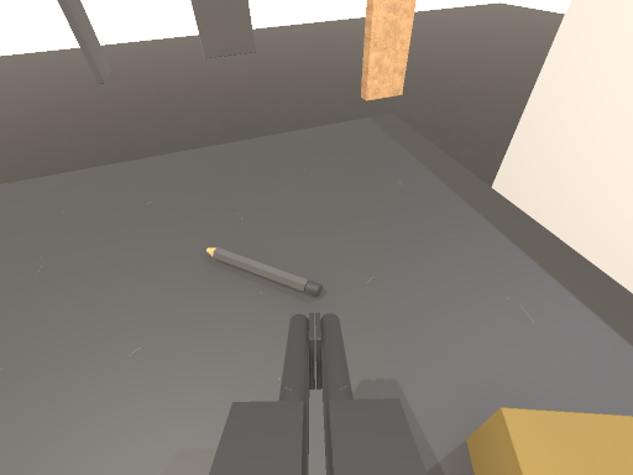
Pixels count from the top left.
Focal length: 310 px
Using depth, how far is the surface at [119, 157] from the pencil at [267, 271] in centimetres? A rough figure will do.
Answer: 177 centimetres
I need to know which of the pencil at [267, 271] and the surface at [612, 63] is farther from the camera.
Answer: The surface at [612, 63]
Depth to the surface at [119, 157], please. Give it in centimetres. A rough figure will do.
Answer: 163 centimetres
Say how far the surface at [58, 277] is from the surface at [455, 233]. Give it in centimetres. A rough figure will do.
Answer: 32 centimetres
Give the depth of the surface at [469, 93] relative to the camera. Give it in centimetres. A rough figure will do.
Answer: 211 centimetres
Tell me the distance from the viewpoint to the surface at [93, 298]. Give it in centimetres. A rough figure will do.
Answer: 23 centimetres
How far off is the surface at [469, 93] from the surface at [366, 108] in centimetres? A rough figure will do.
Answer: 74 centimetres
